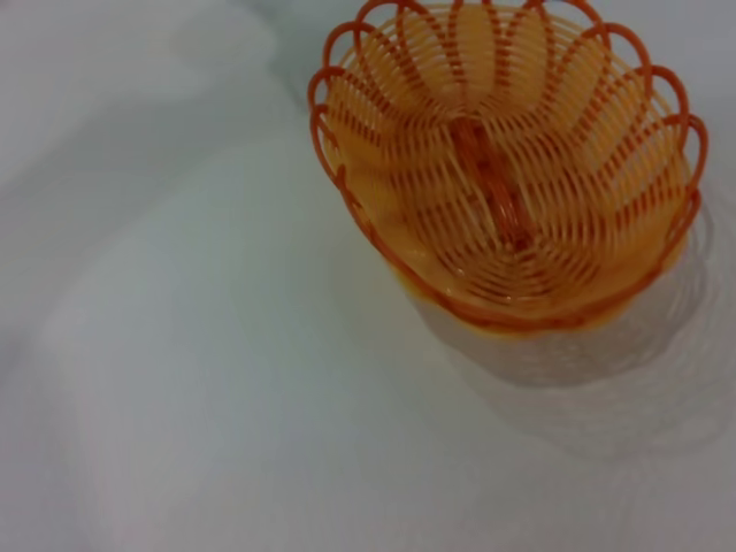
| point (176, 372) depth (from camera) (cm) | 28.0 |
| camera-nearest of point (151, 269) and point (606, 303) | point (606, 303) |
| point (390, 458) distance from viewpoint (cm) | 25.0 |
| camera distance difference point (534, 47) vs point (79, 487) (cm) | 5.5 |
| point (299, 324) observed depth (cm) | 28.8 |
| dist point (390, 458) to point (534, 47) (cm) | 18.8 |
